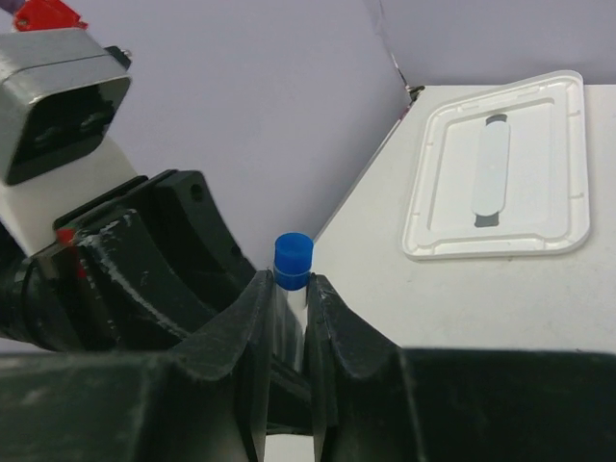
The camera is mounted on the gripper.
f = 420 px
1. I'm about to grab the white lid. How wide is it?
I'd say 216mm.
